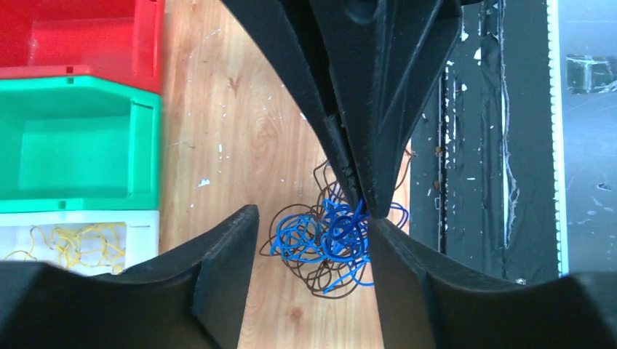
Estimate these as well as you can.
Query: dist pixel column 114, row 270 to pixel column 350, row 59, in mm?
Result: Approx. 359 mm
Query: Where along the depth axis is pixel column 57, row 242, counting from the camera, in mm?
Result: Approx. 335 mm
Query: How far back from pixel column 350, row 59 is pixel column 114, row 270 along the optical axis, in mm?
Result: Approx. 252 mm
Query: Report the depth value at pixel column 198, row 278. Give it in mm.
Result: Approx. 75 mm
